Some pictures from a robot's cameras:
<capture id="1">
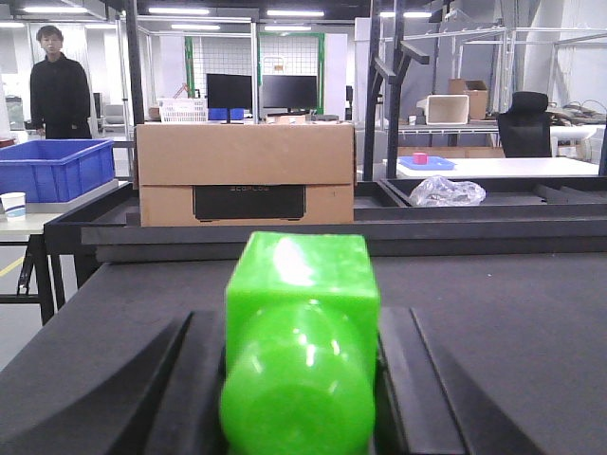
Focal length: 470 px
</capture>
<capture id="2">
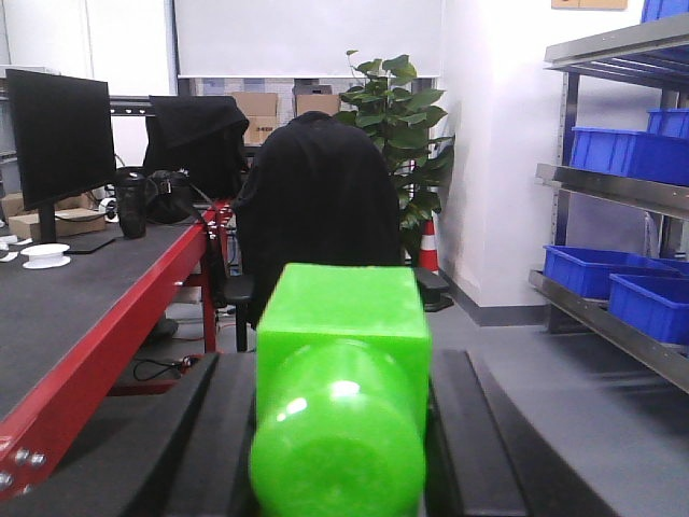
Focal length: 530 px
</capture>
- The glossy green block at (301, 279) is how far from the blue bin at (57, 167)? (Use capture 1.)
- 159.6 centimeters
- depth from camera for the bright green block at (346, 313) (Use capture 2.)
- 9.6 centimeters
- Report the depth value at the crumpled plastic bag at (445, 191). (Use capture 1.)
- 176.1 centimeters
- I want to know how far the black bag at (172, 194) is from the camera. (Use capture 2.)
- 178.6 centimeters
